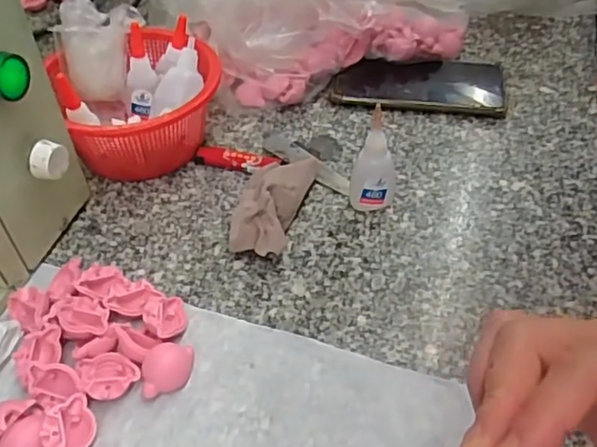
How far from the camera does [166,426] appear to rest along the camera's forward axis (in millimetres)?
344

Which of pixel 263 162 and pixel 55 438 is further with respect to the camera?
pixel 263 162

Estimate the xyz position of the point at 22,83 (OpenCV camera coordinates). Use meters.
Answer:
(-0.164, -0.083, 0.352)

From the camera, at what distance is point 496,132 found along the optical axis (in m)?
0.54

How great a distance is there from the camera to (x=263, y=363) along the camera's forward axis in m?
0.37

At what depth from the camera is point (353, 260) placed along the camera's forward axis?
0.43 m

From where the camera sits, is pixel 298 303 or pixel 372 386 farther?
pixel 298 303

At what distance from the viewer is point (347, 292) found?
41.3 cm

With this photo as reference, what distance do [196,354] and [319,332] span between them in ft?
0.27

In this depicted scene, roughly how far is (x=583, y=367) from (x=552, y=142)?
375 millimetres

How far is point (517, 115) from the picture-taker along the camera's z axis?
1.822 feet

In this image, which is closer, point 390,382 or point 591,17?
point 390,382

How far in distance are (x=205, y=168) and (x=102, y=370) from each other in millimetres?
204

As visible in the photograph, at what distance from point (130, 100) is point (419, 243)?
0.906 ft

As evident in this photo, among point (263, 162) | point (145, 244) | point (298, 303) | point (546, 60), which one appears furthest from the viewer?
point (546, 60)

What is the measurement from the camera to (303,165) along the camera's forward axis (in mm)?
475

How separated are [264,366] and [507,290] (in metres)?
0.18

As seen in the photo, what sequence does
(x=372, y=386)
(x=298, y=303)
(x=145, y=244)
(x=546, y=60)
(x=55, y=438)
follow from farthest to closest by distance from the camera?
(x=546, y=60)
(x=145, y=244)
(x=298, y=303)
(x=372, y=386)
(x=55, y=438)

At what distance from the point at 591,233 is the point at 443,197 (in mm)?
112

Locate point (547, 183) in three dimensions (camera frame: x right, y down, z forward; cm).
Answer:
(20.5, -3.3, 48.8)

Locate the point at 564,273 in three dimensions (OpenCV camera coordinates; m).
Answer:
(0.189, 0.036, 0.422)

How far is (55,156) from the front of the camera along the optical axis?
0.39 metres

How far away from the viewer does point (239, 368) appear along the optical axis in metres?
0.37
